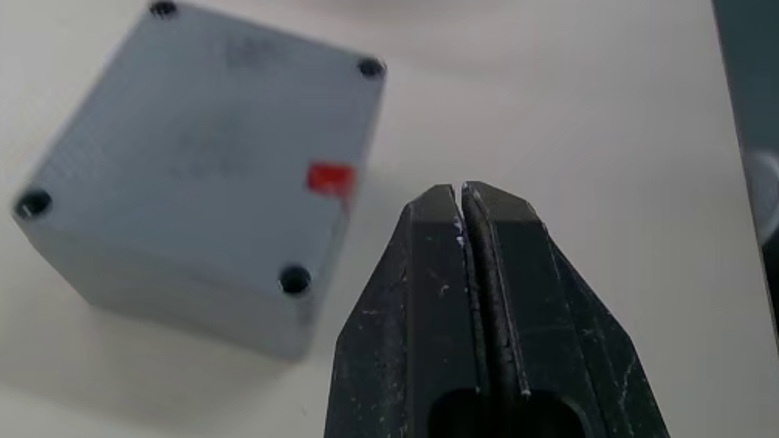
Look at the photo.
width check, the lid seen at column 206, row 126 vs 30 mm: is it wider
yes
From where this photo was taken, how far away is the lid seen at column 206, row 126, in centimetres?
That's 15.0 cm.
